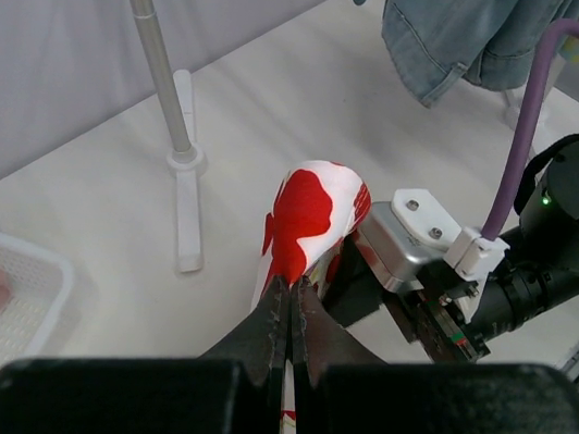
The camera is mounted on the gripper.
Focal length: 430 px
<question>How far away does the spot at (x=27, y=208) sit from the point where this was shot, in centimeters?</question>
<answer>62.5 cm</answer>
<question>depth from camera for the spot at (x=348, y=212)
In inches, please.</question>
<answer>6.3 in</answer>
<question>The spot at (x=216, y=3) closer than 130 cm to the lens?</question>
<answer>yes</answer>
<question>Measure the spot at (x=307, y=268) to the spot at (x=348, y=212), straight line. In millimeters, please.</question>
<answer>29 mm</answer>
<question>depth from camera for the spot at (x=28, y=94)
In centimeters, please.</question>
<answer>60.4 cm</answer>
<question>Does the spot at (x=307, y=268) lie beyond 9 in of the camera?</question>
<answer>no</answer>
